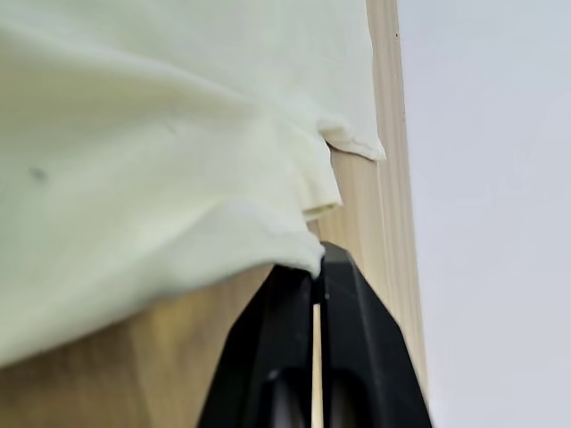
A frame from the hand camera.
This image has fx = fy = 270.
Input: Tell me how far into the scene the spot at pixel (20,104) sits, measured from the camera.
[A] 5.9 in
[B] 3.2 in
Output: B
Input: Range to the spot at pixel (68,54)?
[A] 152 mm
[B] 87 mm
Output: B
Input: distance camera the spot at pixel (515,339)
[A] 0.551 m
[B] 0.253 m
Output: A
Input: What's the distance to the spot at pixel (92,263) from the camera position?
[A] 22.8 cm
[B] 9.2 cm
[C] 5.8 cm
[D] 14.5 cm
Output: B
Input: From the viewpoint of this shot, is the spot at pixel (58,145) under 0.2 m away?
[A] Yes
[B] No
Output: A
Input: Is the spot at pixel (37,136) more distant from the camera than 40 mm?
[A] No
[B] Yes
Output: B
